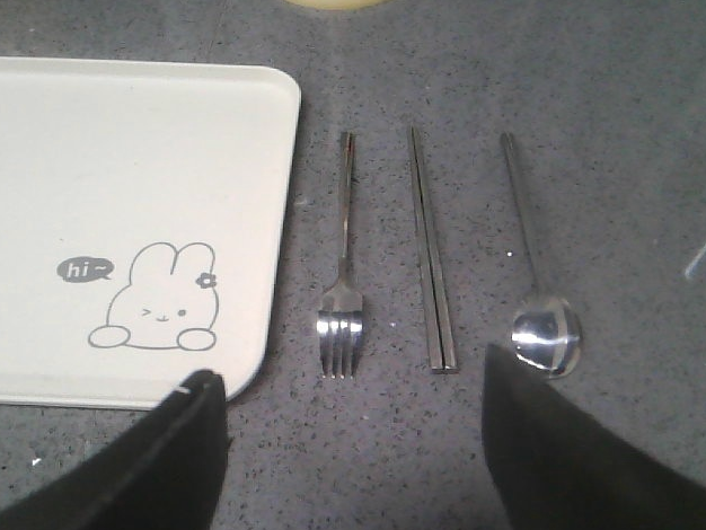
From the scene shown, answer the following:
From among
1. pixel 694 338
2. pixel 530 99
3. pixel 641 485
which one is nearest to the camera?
pixel 641 485

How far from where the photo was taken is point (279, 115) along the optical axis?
40.0 cm

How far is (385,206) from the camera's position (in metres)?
0.355

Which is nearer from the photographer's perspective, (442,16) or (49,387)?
(49,387)

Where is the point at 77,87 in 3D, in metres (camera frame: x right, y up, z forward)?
(-0.207, 0.133, 0.415)

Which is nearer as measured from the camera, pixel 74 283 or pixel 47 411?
pixel 47 411

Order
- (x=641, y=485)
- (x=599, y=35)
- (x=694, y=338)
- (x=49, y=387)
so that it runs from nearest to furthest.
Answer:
(x=641, y=485) → (x=49, y=387) → (x=694, y=338) → (x=599, y=35)

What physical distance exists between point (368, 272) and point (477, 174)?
11.0 centimetres

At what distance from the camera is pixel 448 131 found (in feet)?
1.304

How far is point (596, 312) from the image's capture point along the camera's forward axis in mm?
313

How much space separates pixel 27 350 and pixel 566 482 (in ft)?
0.960

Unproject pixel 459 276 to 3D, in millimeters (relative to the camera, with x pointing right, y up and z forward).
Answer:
(62, -7, 326)

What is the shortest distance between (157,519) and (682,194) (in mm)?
381

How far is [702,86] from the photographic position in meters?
0.428

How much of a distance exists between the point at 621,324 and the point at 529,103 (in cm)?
18.7

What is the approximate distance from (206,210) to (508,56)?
0.898ft

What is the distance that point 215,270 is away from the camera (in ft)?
1.058

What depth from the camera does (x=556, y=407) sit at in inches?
3.64

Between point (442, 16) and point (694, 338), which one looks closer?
point (694, 338)

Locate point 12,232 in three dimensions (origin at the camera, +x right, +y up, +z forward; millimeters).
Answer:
(-205, 19, 335)

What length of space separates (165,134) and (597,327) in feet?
0.997

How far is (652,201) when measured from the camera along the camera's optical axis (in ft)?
1.181

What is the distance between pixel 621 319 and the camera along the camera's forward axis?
310mm
